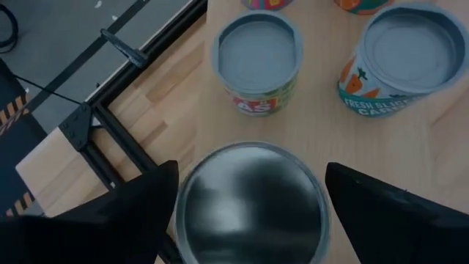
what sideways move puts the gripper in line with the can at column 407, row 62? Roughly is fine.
Looks like 0.10m to the right.

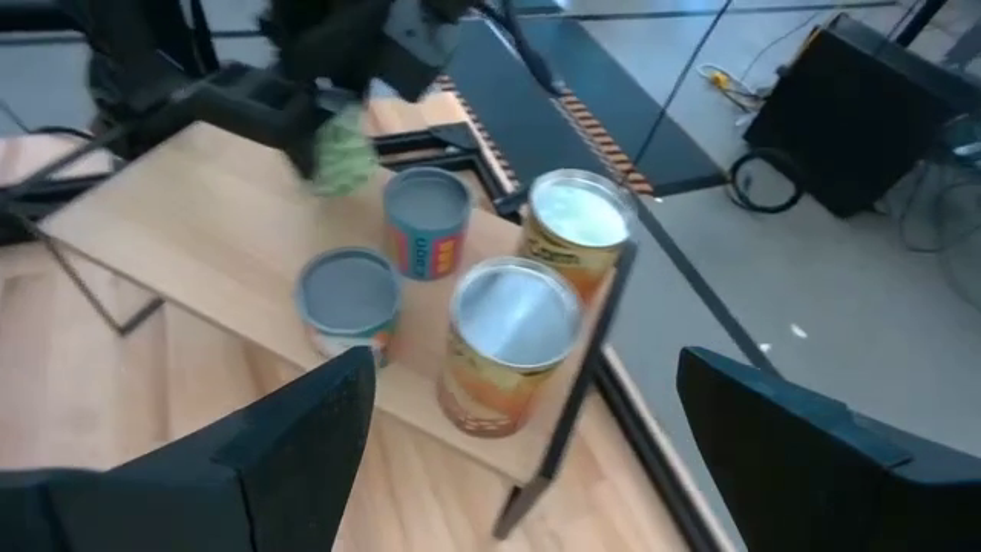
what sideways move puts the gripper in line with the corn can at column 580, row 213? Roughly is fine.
Looks like 0.05m to the right.

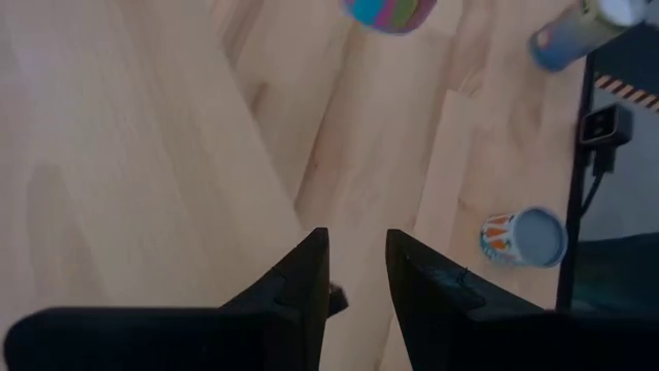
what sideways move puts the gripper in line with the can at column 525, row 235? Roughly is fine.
Looks like 0.20m to the right.

